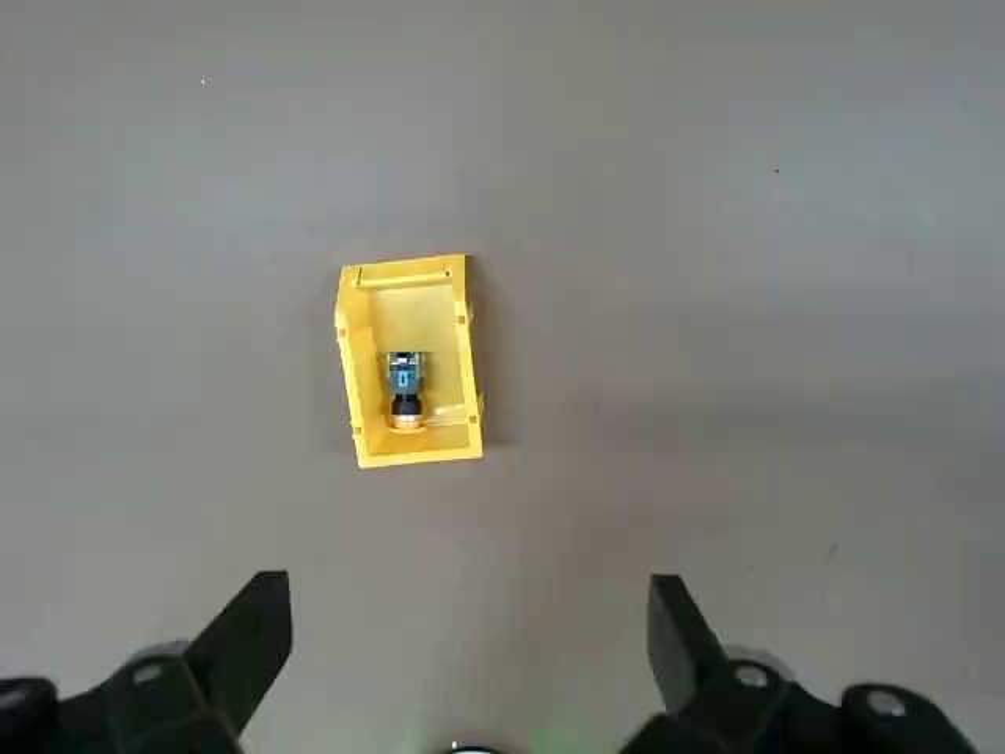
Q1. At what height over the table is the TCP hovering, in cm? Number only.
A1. 45.3

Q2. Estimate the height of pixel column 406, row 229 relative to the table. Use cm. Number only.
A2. 0.0

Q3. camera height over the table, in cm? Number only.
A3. 59.4

